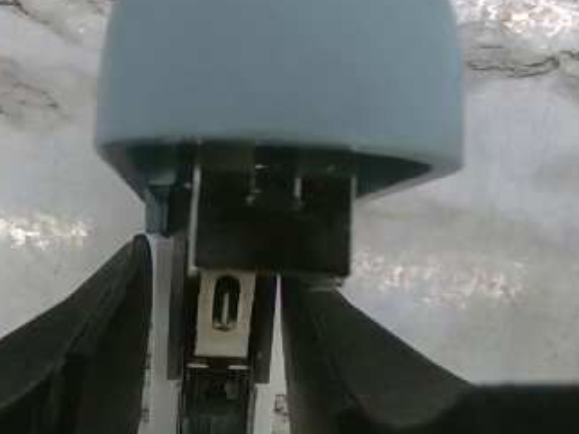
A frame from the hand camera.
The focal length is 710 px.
<question>Distance of the point at (468,179) from camera < 23 cm?</question>
<answer>Yes.</answer>
<question>Quick check: how far is the point at (495,189) from the point at (554,348) in centimeters?</question>
<answer>4.6</answer>
<question>which is deeper the point at (554,348) or the point at (545,13)</question>
<answer>point at (554,348)</answer>
<question>How much distance separates the camera from the point at (495,189) in centimeters?</question>
<answer>17.1</answer>
